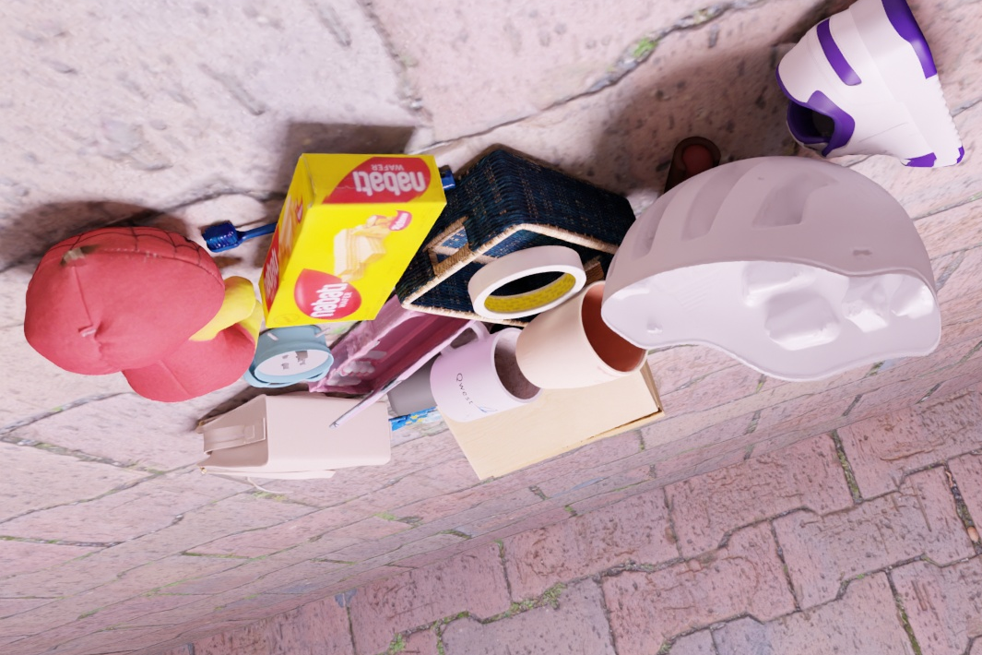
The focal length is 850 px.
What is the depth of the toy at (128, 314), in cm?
63.5
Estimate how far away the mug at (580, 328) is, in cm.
76.7
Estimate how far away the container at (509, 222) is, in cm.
72.7
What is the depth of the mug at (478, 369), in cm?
92.1
